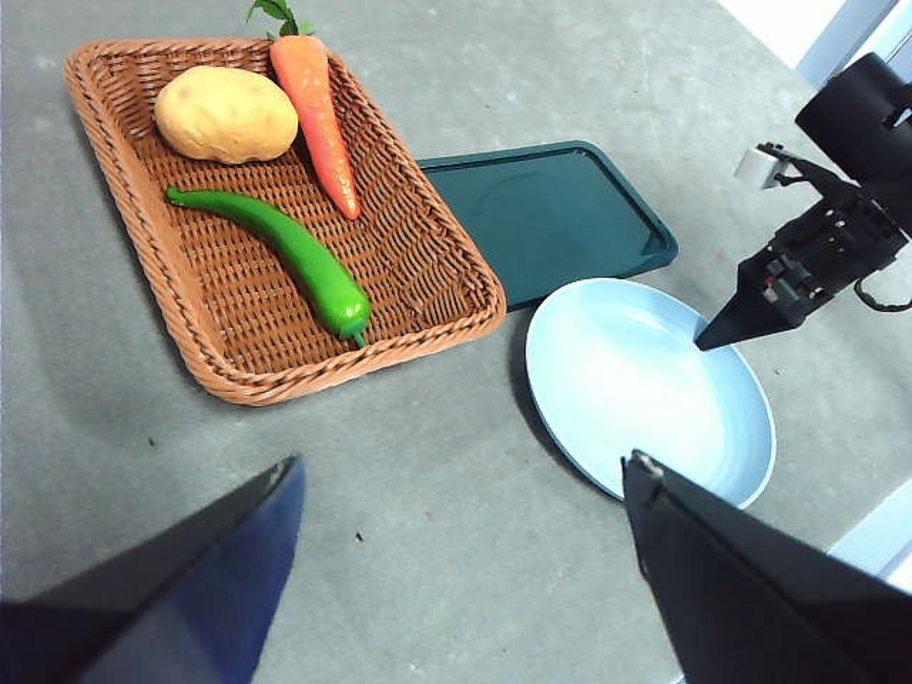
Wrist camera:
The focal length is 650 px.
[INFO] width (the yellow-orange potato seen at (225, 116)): 0.062 m
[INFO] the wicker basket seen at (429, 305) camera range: 0.439 m
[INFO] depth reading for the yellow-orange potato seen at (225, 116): 0.423 m
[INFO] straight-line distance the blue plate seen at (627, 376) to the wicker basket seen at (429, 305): 0.163 m
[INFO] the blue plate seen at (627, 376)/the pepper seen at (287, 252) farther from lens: the blue plate
